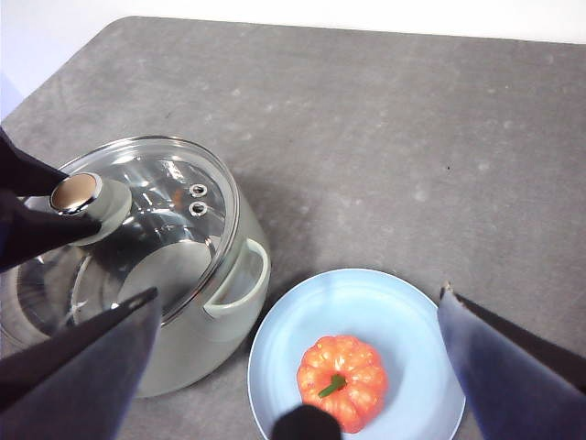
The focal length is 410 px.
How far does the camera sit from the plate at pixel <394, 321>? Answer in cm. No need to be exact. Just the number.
42
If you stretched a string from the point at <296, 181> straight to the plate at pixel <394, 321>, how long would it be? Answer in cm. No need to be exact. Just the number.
23
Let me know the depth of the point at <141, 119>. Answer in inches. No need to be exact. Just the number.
27
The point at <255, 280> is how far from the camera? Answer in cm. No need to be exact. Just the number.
38
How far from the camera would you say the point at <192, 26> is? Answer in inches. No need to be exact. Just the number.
34
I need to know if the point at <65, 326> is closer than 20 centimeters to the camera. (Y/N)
N.
